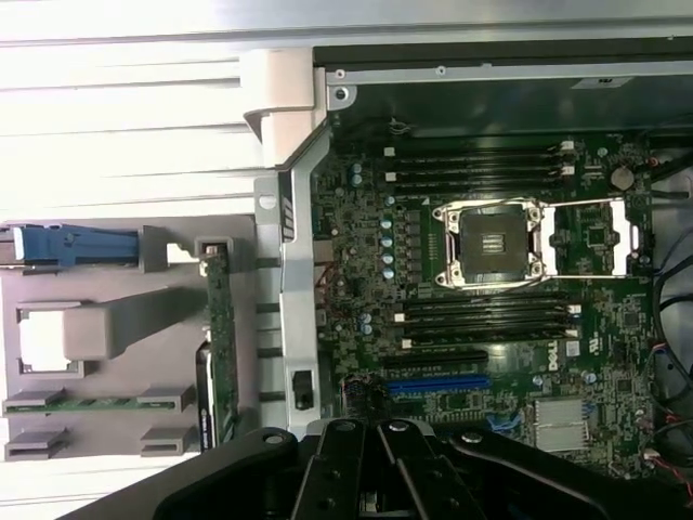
For this image, determine the depth of the gpu near (x=221, y=349). Report lengths in inches. No need to be exact. Write numbers in words.

twelve inches

Check which of the surface at (x=262, y=489) and the surface at (x=338, y=83) is farther from the camera.

the surface at (x=338, y=83)

How far is the surface at (x=455, y=443) from me, looking through this camera in inches? No need to be exact. Write numbers in words.

four inches

distance camera the surface at (x=596, y=267)
Report lengths in inches. No need to be exact. Write numbers in words.

fourteen inches

